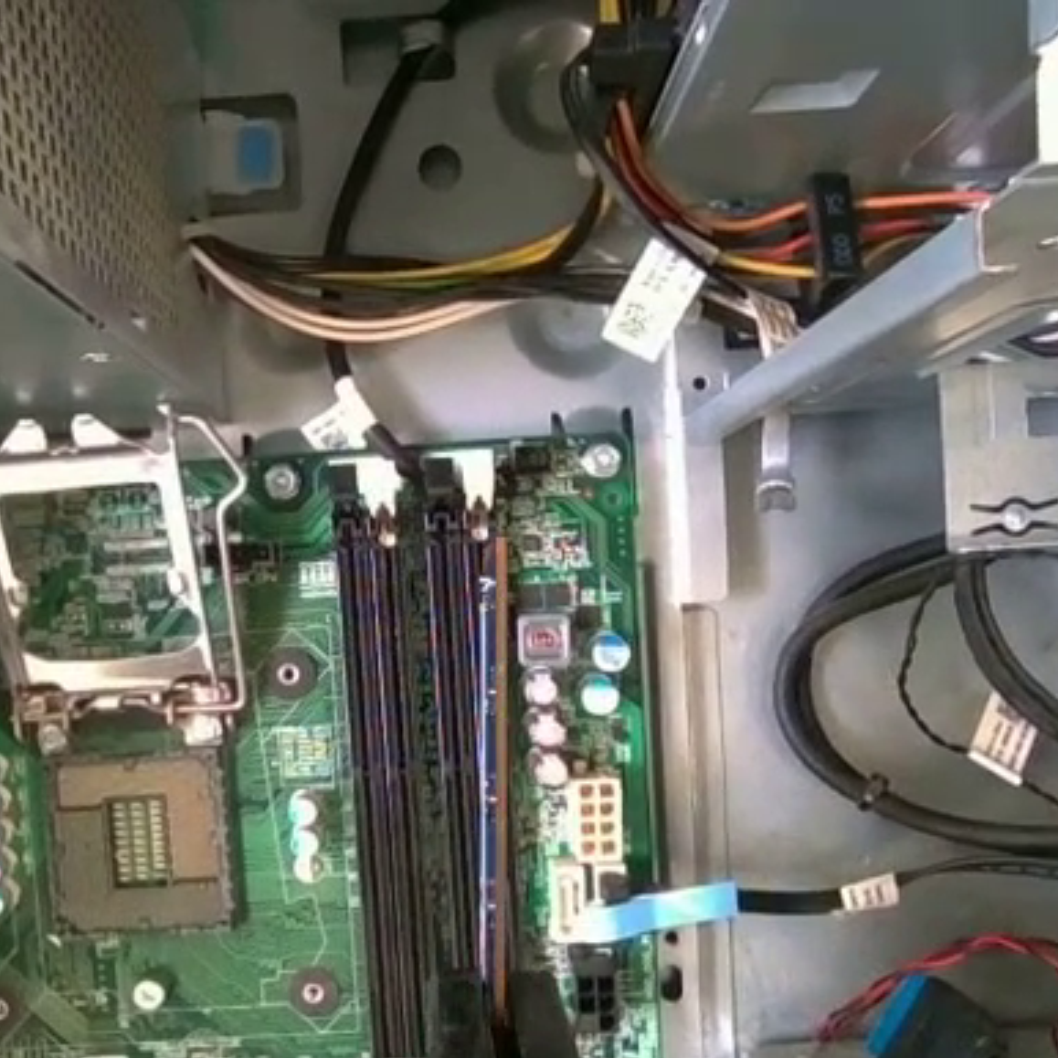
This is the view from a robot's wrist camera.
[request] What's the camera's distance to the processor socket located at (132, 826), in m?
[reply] 0.252m
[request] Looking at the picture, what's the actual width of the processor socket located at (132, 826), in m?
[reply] 0.040m
